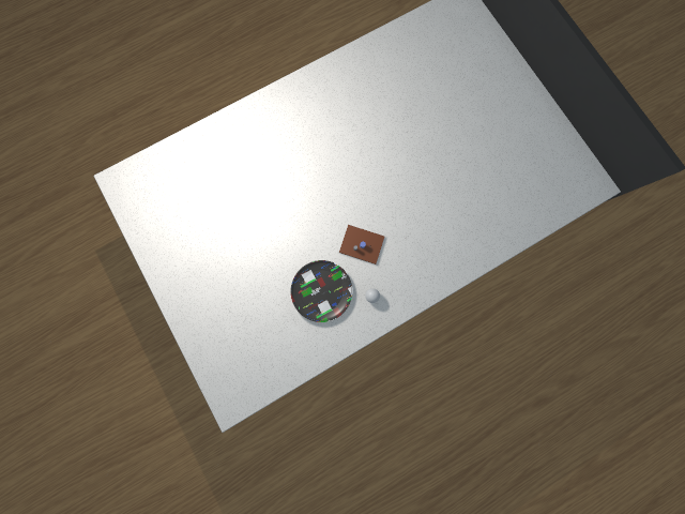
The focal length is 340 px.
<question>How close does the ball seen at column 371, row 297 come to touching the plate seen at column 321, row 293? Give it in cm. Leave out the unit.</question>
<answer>3.8</answer>
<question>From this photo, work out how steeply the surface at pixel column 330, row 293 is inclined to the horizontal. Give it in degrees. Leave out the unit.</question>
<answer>0</answer>
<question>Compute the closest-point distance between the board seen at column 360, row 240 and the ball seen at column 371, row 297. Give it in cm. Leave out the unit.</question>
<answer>7.4</answer>
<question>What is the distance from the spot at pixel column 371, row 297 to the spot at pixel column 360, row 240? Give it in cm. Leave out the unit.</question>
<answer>17.6</answer>
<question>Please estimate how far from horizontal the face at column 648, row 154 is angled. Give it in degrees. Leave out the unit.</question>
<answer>90</answer>
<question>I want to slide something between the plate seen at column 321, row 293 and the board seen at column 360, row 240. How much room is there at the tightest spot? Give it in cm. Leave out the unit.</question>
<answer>3.7</answer>
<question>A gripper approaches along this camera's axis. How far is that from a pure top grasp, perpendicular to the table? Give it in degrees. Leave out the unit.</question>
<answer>9</answer>
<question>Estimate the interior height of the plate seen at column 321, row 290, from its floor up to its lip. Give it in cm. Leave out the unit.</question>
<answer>1.4</answer>
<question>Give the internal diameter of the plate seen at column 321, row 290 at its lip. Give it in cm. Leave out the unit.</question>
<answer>17.5</answer>
